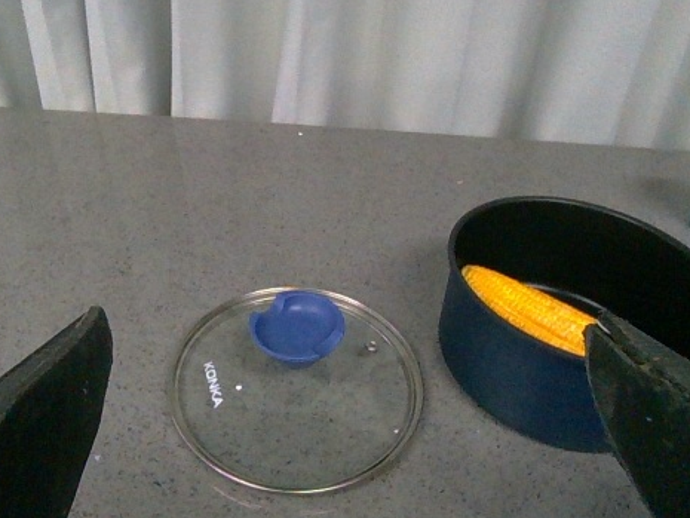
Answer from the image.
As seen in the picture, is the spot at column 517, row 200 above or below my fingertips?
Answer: above
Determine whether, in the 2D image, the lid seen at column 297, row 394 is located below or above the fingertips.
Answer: below
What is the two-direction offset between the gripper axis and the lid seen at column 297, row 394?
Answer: 0.2 centimetres to the left, then 23.2 centimetres down
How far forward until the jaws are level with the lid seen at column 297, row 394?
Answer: ~19.9 centimetres
